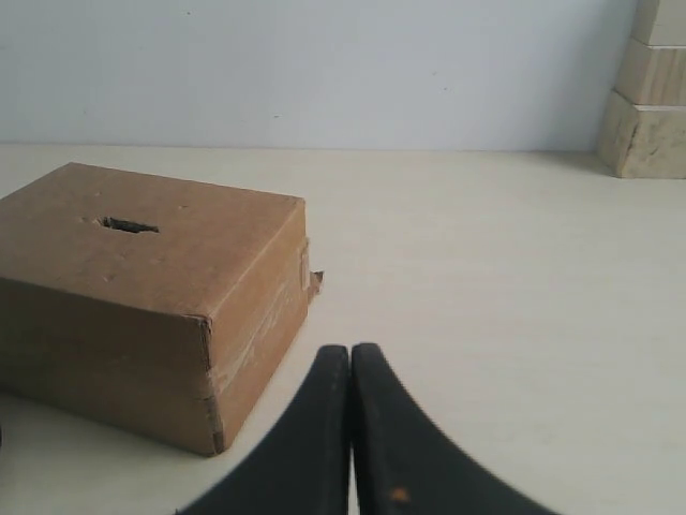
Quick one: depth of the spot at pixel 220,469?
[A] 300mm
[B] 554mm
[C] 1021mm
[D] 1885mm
A
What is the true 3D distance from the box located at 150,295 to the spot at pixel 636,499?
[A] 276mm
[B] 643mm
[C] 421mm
A
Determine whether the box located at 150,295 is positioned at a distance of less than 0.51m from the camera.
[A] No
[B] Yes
B
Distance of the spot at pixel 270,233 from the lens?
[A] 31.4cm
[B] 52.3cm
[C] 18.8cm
A
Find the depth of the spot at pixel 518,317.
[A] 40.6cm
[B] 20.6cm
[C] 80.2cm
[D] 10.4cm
A
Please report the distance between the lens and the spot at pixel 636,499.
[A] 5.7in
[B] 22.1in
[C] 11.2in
C
